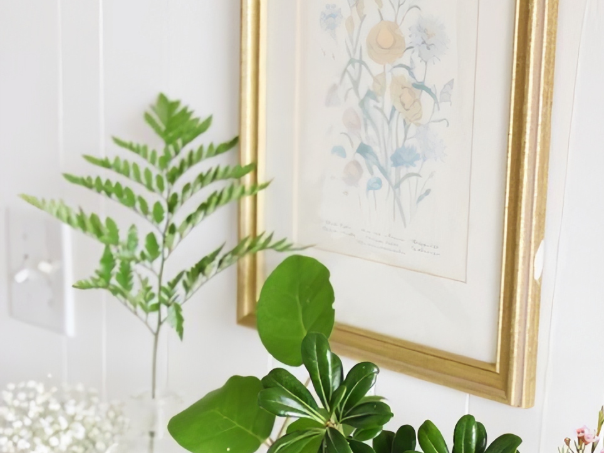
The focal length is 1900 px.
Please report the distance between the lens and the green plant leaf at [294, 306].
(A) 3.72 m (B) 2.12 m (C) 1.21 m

(C)

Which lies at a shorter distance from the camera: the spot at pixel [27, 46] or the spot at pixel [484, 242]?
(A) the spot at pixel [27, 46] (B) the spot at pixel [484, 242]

(B)

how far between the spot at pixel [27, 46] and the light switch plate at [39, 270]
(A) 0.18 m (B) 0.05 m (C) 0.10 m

(A)

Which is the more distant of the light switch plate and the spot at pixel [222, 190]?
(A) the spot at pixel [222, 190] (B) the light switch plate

(B)

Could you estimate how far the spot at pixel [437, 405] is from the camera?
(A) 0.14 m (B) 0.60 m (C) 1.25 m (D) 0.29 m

(C)

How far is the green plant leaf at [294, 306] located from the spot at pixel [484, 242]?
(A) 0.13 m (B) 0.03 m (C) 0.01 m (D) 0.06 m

(A)

